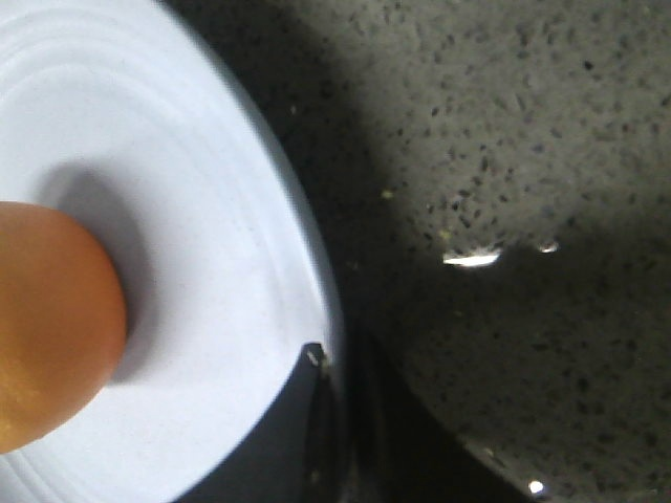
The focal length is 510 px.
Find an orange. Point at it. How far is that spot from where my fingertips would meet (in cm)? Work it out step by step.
Where the fingertips would meet: at (345, 380), depth ≈ 11.7 cm
Orange: at (61, 298), depth ≈ 14.1 cm
Ahead = object depth − fingertip depth = 14.1 − 11.7 = 2.4 cm
Right of the fingertips ≈ -7.6 cm
Down from the fingertips ≈ -1.6 cm
Straight-line distance = √(ahead² + right² + down²) = √(2.4² + (-7.6)² + (-1.6)²) = 8.1 cm
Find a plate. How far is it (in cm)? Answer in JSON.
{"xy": [131, 133], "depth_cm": 15.7}
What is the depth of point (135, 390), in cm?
17.6
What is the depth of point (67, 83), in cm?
16.5
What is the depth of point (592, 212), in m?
0.100
